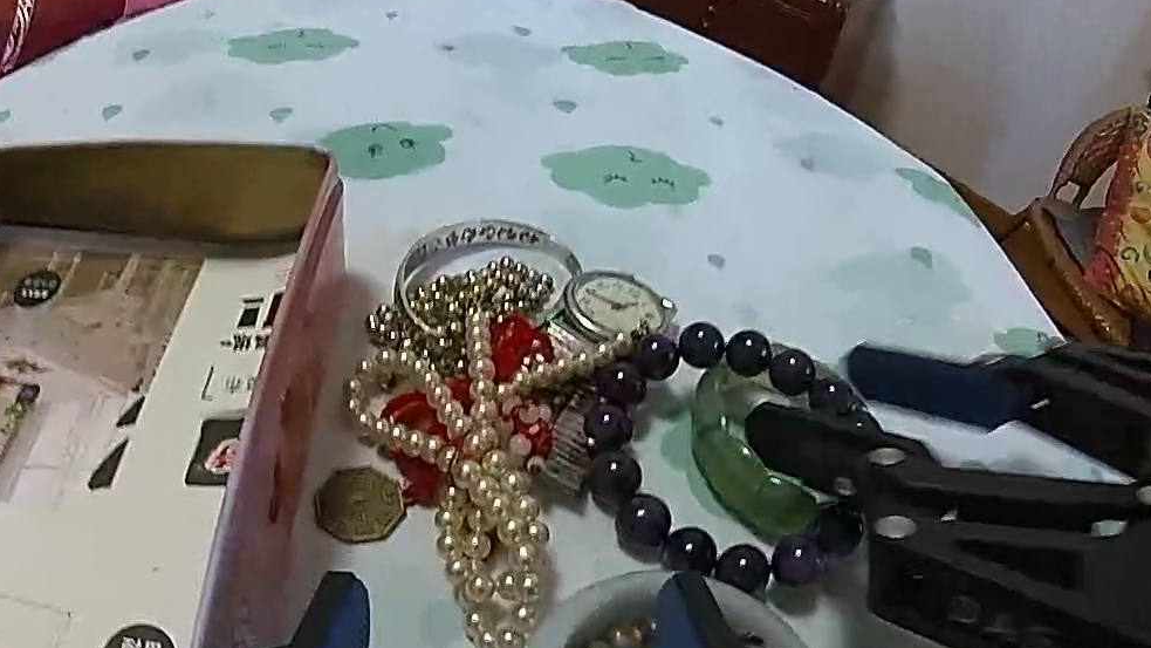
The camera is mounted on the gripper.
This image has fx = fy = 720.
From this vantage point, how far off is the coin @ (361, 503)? The camera is 18.1cm from the coin @ (361, 503).
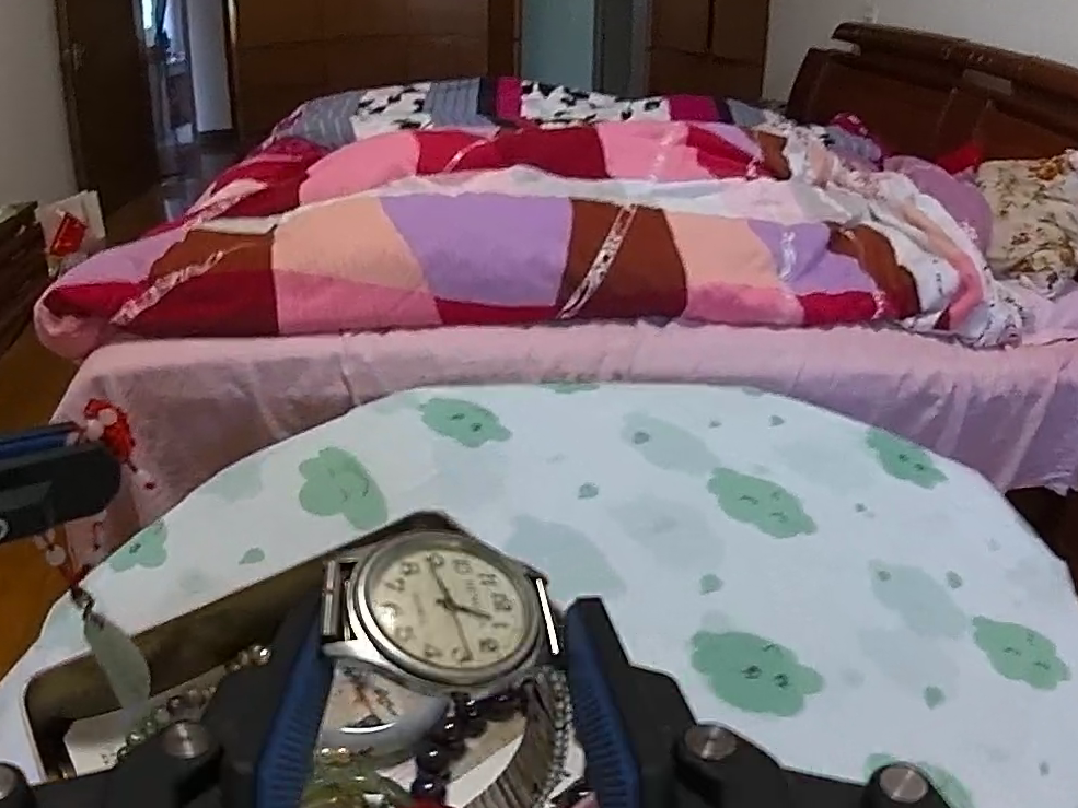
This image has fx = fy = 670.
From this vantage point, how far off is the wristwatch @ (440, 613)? The camera is 11.3cm from the wristwatch @ (440, 613).
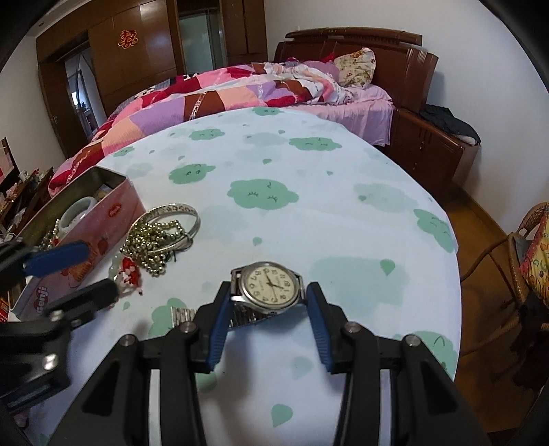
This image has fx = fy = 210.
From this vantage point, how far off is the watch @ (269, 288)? The camera is 11.3cm from the watch @ (269, 288).
